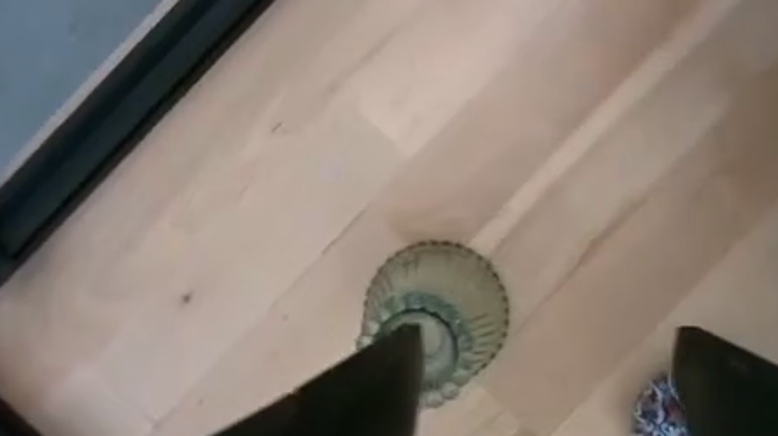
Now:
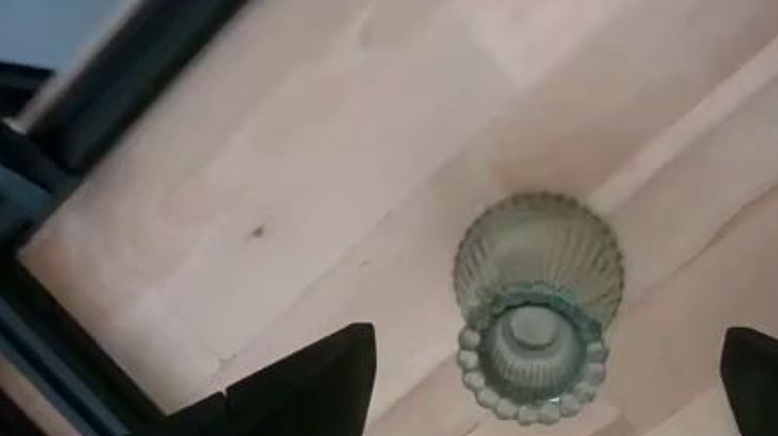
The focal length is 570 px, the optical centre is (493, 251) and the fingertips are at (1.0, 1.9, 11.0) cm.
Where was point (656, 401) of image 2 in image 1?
[551, 409]
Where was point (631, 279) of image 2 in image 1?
[513, 306]
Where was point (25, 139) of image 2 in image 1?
out of view
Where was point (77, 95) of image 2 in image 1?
[12, 190]
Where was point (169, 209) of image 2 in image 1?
[102, 286]
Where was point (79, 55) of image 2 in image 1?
[17, 157]
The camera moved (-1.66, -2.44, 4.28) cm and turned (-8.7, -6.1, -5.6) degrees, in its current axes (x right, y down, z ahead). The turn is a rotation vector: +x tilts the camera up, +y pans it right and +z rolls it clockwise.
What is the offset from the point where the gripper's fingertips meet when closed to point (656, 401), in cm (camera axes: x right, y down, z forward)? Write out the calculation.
Match in image 1: (551, 409)
Lens distortion: small
Corrected for the turn = (551, 409) rotated by (8.7, 6.1, 5.6) degrees = (599, 328)
Shift in y = 328 - 401 = -73 px
Pixels from centre = 328 - 251 = 77 px
Depth = (focal length · move down - pixels from centre · move ahead) / shift = (570 · (-2.44) - 77 · 4.28) / (-73) = (-1390.8 - 329.56) / (-73) = -1720.36 / (-73) = 23.6 cm
Right of the camera = (x - centre x) · depth / focal length = (656 - 493) · 23.6 / 570 = 6.7 cm
Down from the camera = (y - centre y) · depth / focal length = (401 - 251) · 23.6 / 570 = 6.2 cm
From the fingertips = (right, down, depth) - fingertips = (6.7, 6.2, 23.6) - (1.0, 1.9, 11.0) = (5.7, 4.3, 12.6) cm
Would closing now pinch that exact spot? no
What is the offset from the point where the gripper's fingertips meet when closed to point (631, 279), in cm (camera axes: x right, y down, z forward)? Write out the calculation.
Match in image 1: (513, 306)
Lens distortion: small
Corrected for the turn = (513, 306) rotated by (8.7, 6.1, 5.6) degrees = (573, 224)
Shift in x = 573 - 631 = -58 px
Pixels from centre = 573 - 493 = 80 px
Depth = (focal length · move right - pixels from centre · move ahead) / shift = (570 · (-1.66) - 80 · 4.28) / (-58) = (-946.2 - 342.4) / (-58) = -1288.6 / (-58) = 22.2 cm
Right of the camera = (x - centre x) · depth / focal length = (631 - 493) · 22.2 / 570 = 5.4 cm
Down from the camera = (y - centre y) · depth / focal length = (279 - 251) · 22.2 / 570 = 1.1 cm
From the fingertips = (right, down, depth) - fingertips = (5.4, 1.1, 22.2) - (1.0, 1.9, 11.0) = (4.4, -0.8, 11.2) cm
Would closing now pinch that exact spot? no
